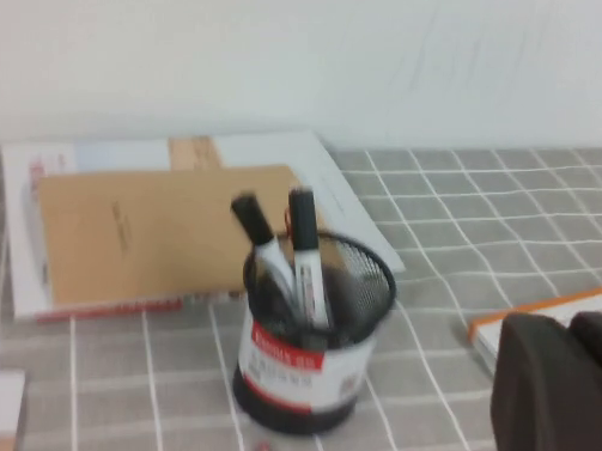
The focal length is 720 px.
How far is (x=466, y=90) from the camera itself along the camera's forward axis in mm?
741

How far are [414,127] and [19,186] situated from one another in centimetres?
39.1

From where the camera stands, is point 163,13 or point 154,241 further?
point 163,13

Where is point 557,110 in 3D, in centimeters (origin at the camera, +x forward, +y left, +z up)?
(78.7, -27.3, 12.3)

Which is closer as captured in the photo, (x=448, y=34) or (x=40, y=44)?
(x=40, y=44)

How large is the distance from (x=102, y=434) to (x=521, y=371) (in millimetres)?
375

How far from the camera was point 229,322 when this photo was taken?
52.1cm

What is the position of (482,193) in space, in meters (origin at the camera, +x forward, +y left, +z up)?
(0.716, -0.178, 0.032)

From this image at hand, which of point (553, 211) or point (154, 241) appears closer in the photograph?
point (154, 241)

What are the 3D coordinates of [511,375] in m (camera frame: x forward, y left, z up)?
(0.110, -0.031, -0.022)

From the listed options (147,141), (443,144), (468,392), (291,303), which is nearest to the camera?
(291,303)

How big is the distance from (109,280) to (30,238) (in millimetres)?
80

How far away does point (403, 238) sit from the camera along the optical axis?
25.02 inches

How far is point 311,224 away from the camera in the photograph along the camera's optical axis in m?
0.435

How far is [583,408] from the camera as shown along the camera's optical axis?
0.082 metres

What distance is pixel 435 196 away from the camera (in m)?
0.697

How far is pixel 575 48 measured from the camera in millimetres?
740

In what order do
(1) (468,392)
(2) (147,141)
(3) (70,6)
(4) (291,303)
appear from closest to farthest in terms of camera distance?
(4) (291,303) < (1) (468,392) < (3) (70,6) < (2) (147,141)

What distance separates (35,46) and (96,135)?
0.101 meters

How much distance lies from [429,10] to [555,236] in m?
0.238

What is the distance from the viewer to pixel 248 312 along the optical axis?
1.415 feet

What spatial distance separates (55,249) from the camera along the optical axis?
20.33 inches

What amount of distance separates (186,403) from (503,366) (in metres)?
0.370
